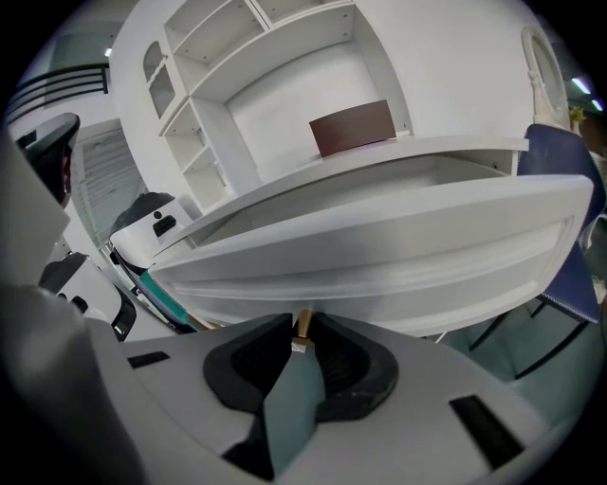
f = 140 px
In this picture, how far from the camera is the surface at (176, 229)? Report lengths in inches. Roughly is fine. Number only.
28

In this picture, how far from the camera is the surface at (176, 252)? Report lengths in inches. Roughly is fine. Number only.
12

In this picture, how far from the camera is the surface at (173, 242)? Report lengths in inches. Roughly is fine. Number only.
10

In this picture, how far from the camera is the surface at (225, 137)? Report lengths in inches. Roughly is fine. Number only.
20

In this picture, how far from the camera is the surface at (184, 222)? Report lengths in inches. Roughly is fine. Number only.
31

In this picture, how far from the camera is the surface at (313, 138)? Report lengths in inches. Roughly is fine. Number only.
23

